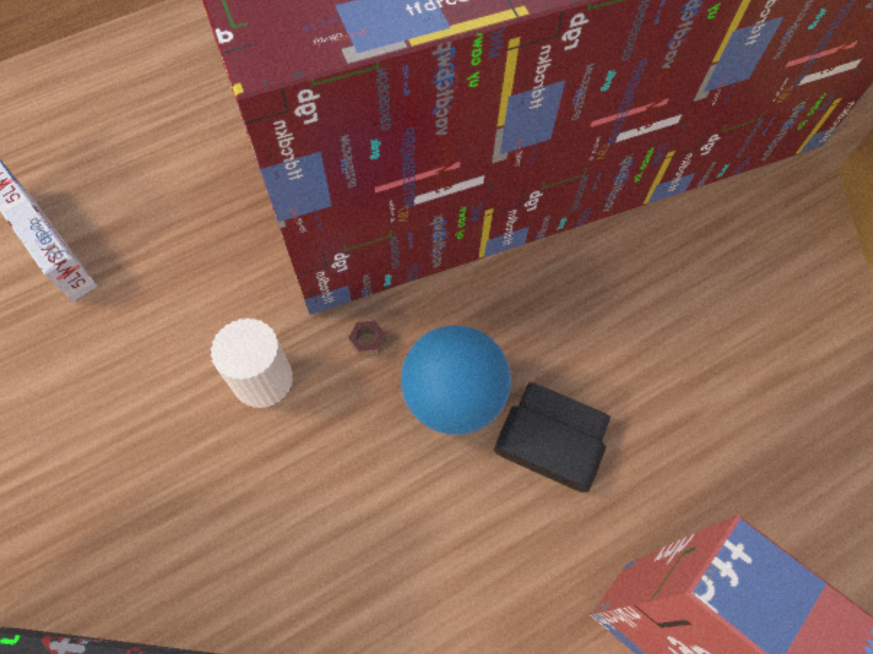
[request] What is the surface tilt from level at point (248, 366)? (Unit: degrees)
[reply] 0°
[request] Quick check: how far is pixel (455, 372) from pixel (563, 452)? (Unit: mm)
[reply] 53 millimeters
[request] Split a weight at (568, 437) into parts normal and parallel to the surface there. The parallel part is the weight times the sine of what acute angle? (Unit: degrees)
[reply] 1°
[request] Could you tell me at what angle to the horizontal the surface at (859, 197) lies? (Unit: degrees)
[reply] 90°
